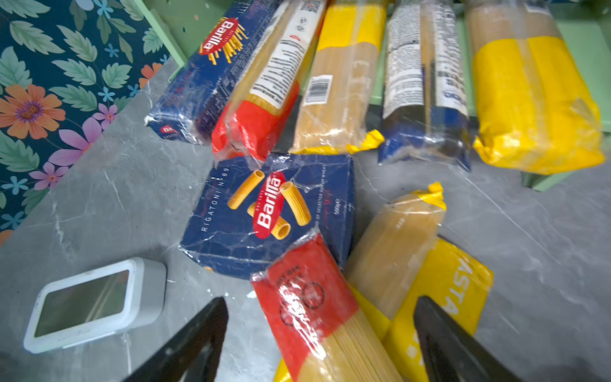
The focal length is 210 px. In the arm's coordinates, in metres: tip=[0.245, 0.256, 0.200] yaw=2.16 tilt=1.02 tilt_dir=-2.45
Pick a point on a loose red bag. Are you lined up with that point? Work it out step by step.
Loose red bag: pixel (307, 298)
Going straight down, the gripper lands at: (337, 313)
Error right in the picture ≈ -0.027 m
Error up in the picture ≈ 0.012 m
Picture right, in the arm's axes = (cos(yaw), sin(yaw)) = (cos(2.16), sin(2.16)) = (-0.556, 0.831)
Picture up, in the arm's axes = (-sin(yaw), cos(yaw)) = (-0.831, -0.556)
Move = error right · picture right + error up · picture up = -0.027 · (-0.556, 0.831) + 0.012 · (-0.831, -0.556) = (0.005, -0.029) m
New position = tip + move = (0.245, 0.256) + (0.005, -0.029) = (0.250, 0.227) m
Length of the move = √(0.005² + (-0.029)²) = 0.029 m
Lined up (within 0.02 m)? 0.029 ≥ 0.02, so no
